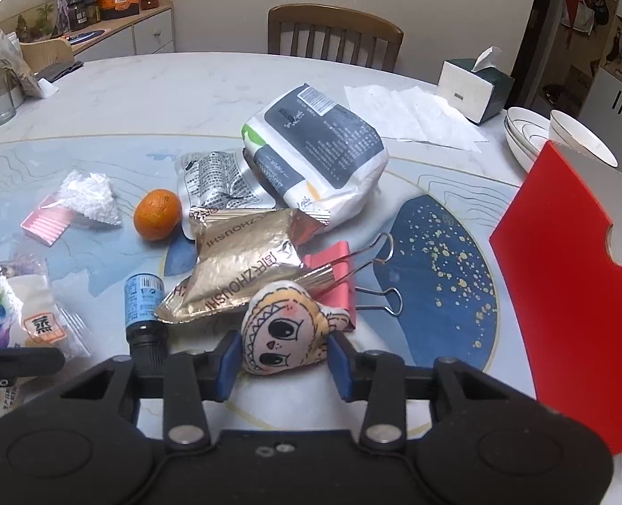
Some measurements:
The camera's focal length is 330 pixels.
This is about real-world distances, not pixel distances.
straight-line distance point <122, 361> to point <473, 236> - 0.278m
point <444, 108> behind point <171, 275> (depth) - 0.234m
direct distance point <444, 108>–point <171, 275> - 0.439m
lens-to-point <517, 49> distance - 0.929m
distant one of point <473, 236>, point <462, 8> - point <462, 8>
